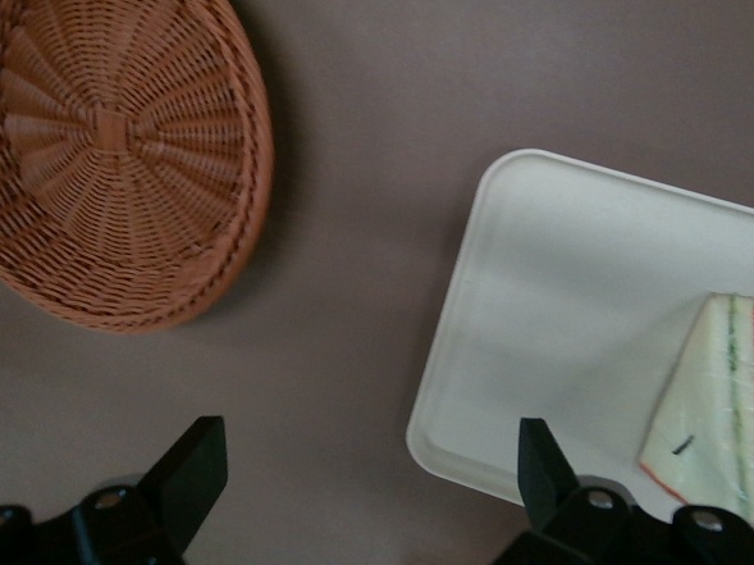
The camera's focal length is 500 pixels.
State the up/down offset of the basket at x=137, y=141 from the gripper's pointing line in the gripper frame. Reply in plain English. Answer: I'd say 10.8 cm up.
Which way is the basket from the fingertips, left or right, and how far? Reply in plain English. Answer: Around 19.3 cm left.
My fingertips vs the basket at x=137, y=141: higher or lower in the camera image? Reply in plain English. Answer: In the camera image, the fingertips appear lower than the basket at x=137, y=141.
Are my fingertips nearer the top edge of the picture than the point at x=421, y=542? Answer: Yes.
